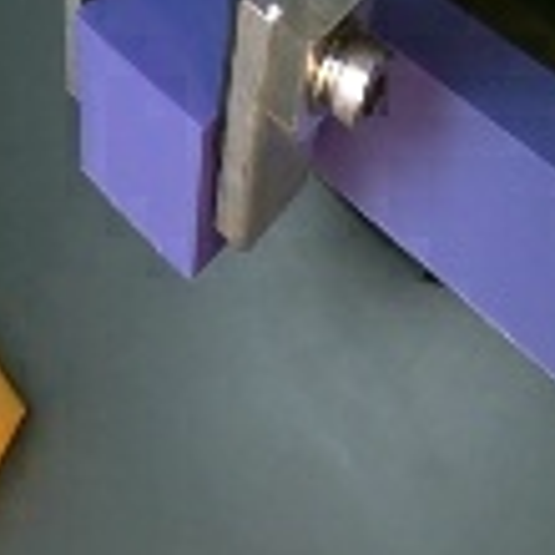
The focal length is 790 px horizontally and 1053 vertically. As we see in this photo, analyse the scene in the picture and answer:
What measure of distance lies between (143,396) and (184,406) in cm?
1.6

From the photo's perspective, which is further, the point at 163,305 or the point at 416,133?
the point at 163,305

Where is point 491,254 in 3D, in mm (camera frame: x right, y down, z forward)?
(38, -3, 153)

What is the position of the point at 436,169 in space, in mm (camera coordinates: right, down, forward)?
(29, -15, 156)

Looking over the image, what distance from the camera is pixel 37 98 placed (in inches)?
11.50

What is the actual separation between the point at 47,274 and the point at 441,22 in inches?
7.00

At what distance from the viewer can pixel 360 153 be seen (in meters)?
0.164

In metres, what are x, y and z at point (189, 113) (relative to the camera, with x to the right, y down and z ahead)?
(-0.016, -0.021, 0.137)

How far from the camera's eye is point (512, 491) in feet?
0.776

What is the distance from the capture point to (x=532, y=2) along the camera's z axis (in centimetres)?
23.0

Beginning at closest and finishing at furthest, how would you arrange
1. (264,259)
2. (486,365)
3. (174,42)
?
(174,42), (486,365), (264,259)

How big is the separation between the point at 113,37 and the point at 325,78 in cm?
4.1

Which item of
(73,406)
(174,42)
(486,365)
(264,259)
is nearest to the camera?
(174,42)

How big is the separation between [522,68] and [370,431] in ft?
0.378

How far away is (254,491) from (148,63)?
145 millimetres

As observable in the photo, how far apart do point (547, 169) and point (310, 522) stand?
0.443 ft

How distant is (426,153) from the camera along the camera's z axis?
0.512 feet

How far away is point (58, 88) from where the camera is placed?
11.38 inches

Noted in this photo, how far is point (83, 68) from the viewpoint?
0.147 meters

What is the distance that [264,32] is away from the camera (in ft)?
0.395

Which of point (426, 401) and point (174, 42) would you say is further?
point (426, 401)

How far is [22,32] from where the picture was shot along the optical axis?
0.968 ft

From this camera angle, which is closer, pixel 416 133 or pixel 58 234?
pixel 416 133
